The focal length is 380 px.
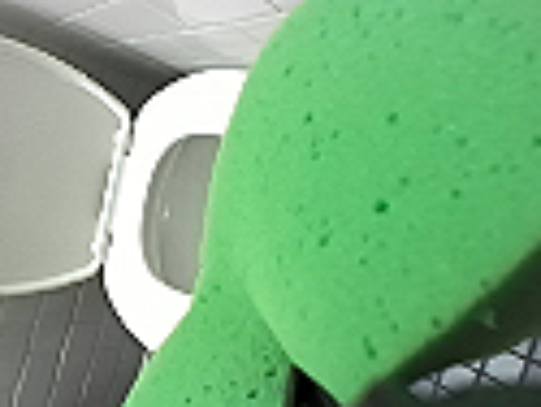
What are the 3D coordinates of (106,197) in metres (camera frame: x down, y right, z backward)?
(-0.011, -0.269, -0.612)

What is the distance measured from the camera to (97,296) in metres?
0.942

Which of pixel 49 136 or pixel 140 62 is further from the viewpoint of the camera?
pixel 140 62

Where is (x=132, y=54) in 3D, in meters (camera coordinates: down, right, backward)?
(-0.282, -0.261, -0.707)

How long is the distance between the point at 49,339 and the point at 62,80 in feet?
2.073

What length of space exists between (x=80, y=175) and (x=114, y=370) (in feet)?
2.207

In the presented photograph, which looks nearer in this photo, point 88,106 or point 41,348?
point 88,106

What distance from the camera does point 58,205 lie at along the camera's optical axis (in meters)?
0.588

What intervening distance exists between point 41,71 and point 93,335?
679 mm

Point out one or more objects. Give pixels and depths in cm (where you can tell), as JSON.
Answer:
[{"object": "sponge", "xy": [430, 184]}, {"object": "bowl", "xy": [175, 205], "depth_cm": 64.5}]

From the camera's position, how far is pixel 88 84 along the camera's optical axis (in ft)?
1.937

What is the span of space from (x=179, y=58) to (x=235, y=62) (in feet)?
0.420

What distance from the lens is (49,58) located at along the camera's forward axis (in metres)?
0.558

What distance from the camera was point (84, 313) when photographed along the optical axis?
3.041 feet

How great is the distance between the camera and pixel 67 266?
590 millimetres

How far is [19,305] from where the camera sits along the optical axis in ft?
2.672

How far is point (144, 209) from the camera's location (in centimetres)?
59.0
